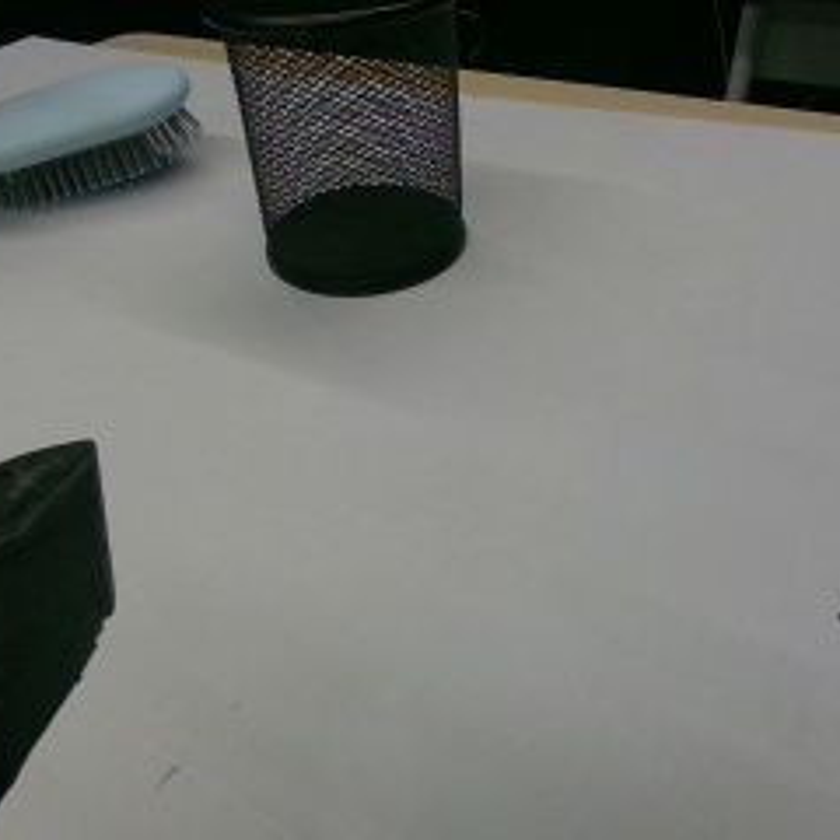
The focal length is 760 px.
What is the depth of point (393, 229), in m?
0.277
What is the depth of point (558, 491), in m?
0.209
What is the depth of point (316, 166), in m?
0.258
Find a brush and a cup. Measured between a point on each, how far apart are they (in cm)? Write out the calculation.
Brush: pixel (92, 131), depth: about 35.2 cm
Cup: pixel (341, 64), depth: about 23.4 cm
Offset in the image plane: about 12.8 cm
Depth offset = 35.2 - 23.4 = 11.8 cm
Total distance = sqrt(offset in the image plane^2 + depth offset^2) = sqrt(12.8^2 + 11.8^2) = 17.4 cm
